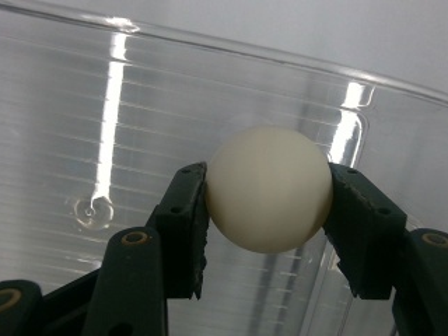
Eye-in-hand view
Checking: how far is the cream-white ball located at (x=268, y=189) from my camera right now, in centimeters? 7.5 centimetres
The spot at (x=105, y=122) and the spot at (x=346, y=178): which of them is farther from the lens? the spot at (x=105, y=122)
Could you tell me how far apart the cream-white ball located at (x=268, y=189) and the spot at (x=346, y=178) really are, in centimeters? 2.3 centimetres
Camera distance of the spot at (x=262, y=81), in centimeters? 14.9 centimetres
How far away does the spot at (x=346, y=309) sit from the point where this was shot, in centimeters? 17.8 centimetres
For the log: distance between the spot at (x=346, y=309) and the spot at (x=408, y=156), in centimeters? 9.8 centimetres
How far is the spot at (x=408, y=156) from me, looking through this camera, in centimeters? 15.5 centimetres
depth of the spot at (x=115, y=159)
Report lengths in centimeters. 15.9 centimetres
